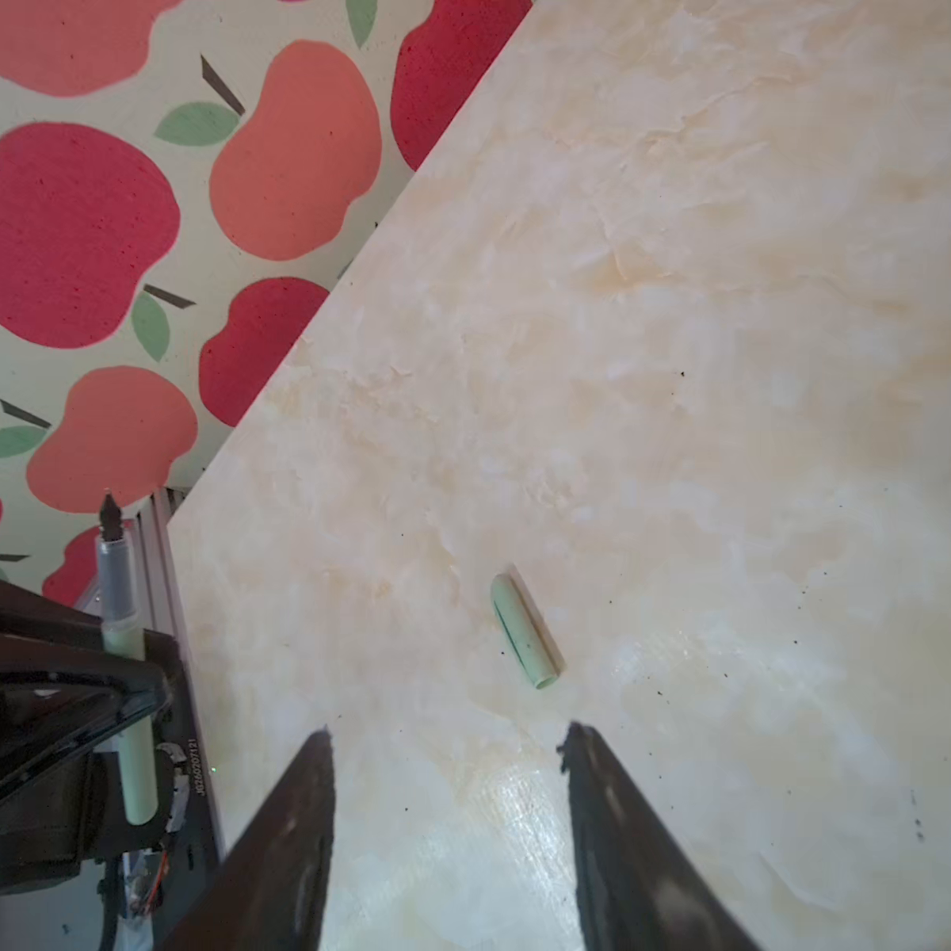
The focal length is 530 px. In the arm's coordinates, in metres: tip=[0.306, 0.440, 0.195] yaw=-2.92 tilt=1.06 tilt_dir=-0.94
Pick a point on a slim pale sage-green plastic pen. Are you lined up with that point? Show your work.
Slim pale sage-green plastic pen: pixel (116, 552)
Spot straight below the gripper: (691, 742)
Offset right in the picture ≈ -0.124 m
Offset up in the picture ≈ 0.055 m
Picture right, in the arm's axes = (cos(yaw), sin(yaw)) = (cos(-2.92), sin(-2.92)) = (-0.976, -0.220)
Picture up, in the arm's axes = (-sin(yaw), cos(yaw)) = (0.220, -0.976)
Move = offset right · picture right + offset up · picture up = -0.124 · (-0.976, -0.220) + 0.055 · (0.220, -0.976) = (0.133, -0.026) m
Goal = tip + move = (0.306, 0.440) + (0.133, -0.026) = (0.439, 0.414) m
Distance to move = √(0.133² + (-0.026)²) = 0.136 m
Lined up (within 0.02 m)? 0.136 ≥ 0.02, so no
